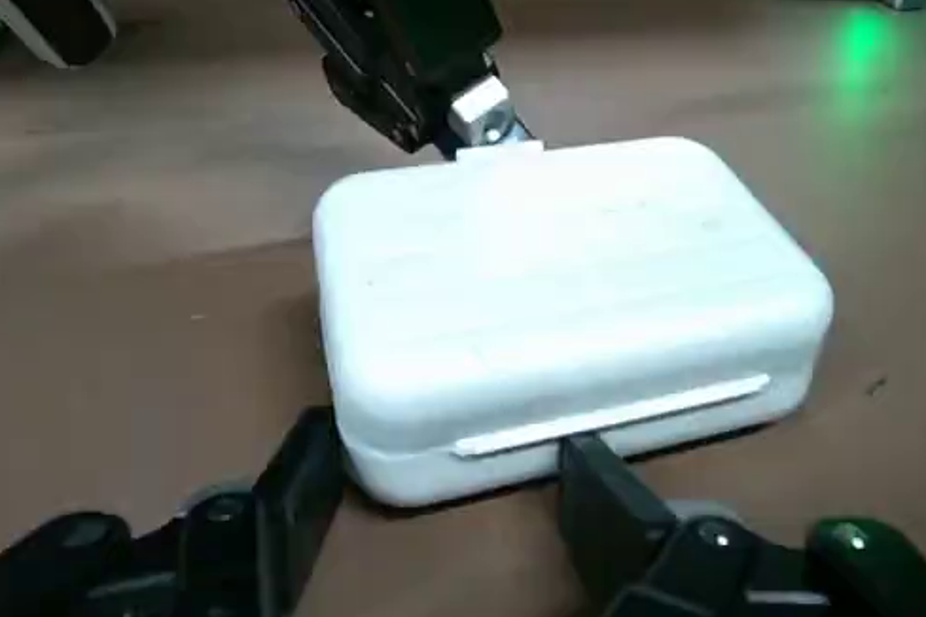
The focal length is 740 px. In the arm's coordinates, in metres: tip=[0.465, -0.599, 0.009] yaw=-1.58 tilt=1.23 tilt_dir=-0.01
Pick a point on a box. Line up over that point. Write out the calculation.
Box: pixel (552, 282)
Where the gripper would land: (458, 445)
Offset right in the image ≈ 0.020 m
Offset up in the image ≈ 0.011 m
Image right, in the arm's axes = (cos(yaw), sin(yaw)) = (cos(-1.58), sin(-1.58)) = (-0.009, -1.000)
Image up, in the arm's axes = (-sin(yaw), cos(yaw)) = (1.000, -0.009)
Move = offset right × image right + offset up × image up = 0.020 × (-0.009, -1.000) + 0.011 × (1.000, -0.009) = (0.011, -0.020) m
Target = tip + move = (0.465, -0.599) + (0.011, -0.020) = (0.476, -0.619) m
Length of the move = √(0.011² + (-0.020)²) = 0.023 m
Lined up already (within 0.02 m)? 0.023 ≥ 0.02, so no
